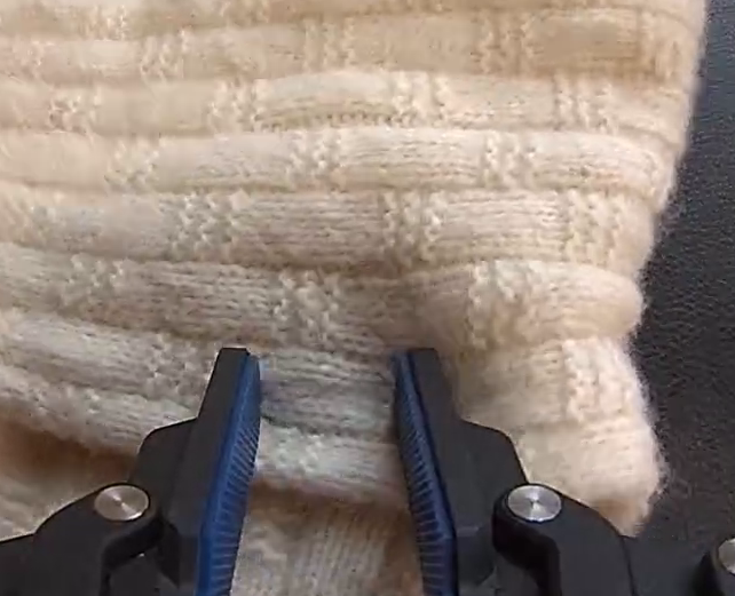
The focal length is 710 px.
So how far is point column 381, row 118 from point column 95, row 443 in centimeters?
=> Approx. 9.1 cm
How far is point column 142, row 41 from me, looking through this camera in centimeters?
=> Approx. 16.6 cm
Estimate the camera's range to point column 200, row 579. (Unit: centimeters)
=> Approx. 7.8 cm
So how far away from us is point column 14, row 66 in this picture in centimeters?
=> Approx. 16.7 cm
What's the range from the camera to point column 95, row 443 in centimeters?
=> Approx. 13.7 cm
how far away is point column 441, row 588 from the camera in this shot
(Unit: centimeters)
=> Approx. 8.1 cm
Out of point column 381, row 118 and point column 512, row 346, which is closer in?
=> Point column 512, row 346
